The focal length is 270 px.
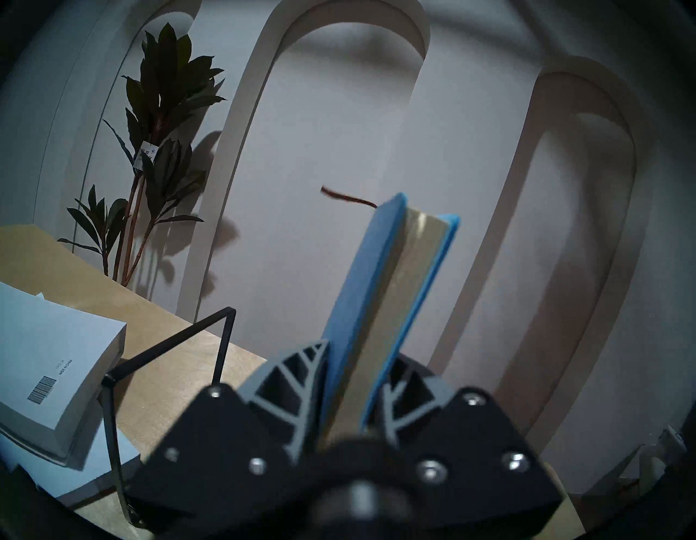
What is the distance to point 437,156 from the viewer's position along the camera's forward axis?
1.063 meters

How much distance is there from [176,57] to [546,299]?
2004mm

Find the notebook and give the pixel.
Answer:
(376, 286)

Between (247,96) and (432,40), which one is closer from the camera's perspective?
(432,40)

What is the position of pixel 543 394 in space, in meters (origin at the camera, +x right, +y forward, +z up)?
(1.095, 1.282, -0.687)

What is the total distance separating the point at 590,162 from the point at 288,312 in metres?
1.788

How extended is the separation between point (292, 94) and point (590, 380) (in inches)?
81.73

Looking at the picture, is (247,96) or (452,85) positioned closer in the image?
(452,85)

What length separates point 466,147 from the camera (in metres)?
1.039

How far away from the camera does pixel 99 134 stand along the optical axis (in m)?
1.557

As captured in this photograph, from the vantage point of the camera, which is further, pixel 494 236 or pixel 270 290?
pixel 270 290

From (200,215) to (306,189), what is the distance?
1.828ft

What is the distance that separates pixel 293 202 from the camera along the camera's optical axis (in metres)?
1.374

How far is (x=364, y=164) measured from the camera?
4.234 feet

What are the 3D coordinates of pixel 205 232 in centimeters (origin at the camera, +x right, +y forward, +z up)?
(-74.3, 136.9, 19.9)

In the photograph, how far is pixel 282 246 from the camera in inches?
55.49

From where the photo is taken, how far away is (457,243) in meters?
1.088

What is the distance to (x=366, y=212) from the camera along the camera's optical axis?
131.4cm
